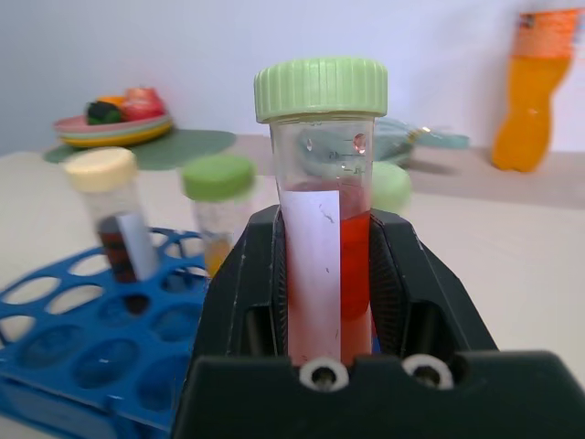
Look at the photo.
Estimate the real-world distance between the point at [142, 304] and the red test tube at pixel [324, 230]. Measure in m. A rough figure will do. 0.15 metres.
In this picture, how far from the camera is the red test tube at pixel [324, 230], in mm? 86 millimetres.
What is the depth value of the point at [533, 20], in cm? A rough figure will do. 37 centimetres.
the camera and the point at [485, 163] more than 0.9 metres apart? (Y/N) N.
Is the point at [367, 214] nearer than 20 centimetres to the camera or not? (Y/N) Y.
